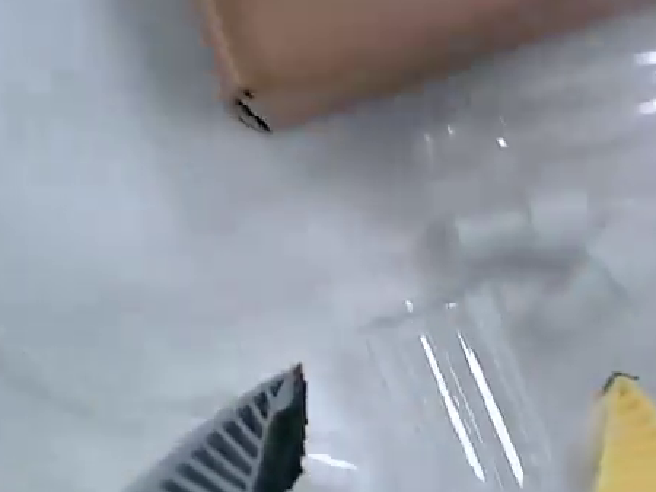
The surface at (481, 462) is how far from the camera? 21.1 centimetres
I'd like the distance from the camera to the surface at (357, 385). 21.6 centimetres
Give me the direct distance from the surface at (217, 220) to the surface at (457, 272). 8.0 centimetres
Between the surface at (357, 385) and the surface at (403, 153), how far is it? 7.8 centimetres
